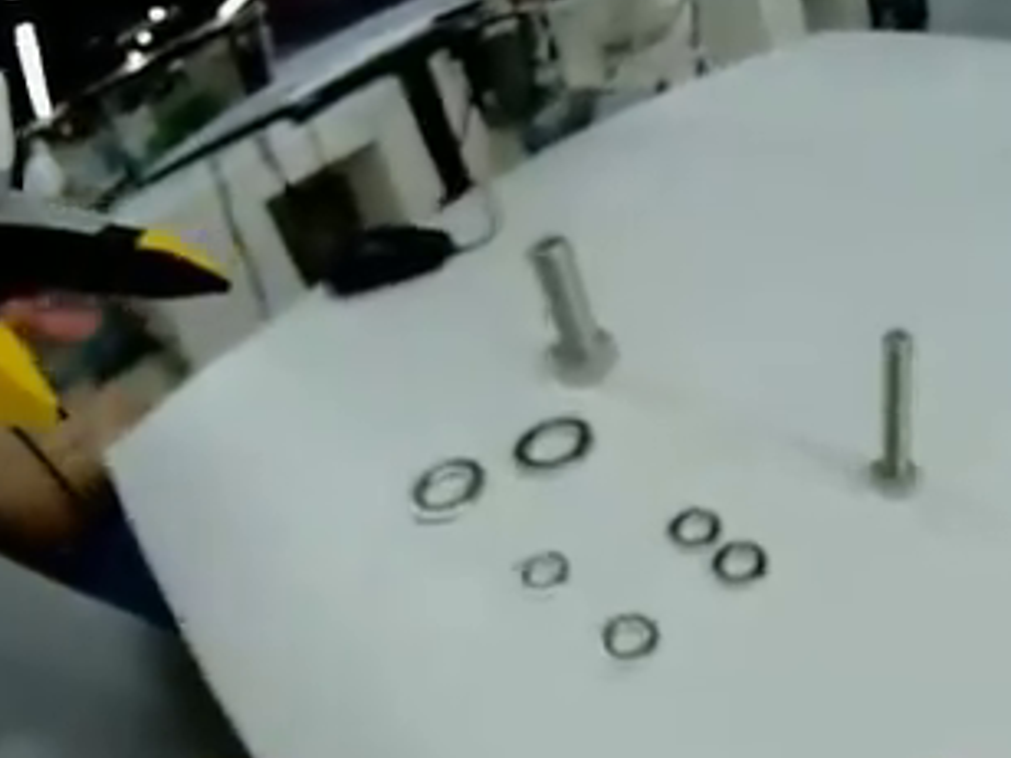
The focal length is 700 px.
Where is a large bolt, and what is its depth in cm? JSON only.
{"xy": [582, 352], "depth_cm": 32.3}
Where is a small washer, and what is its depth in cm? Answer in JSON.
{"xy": [559, 441], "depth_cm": 30.2}
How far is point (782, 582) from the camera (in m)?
0.215
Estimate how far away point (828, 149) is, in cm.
49.4
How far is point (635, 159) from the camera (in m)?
0.580
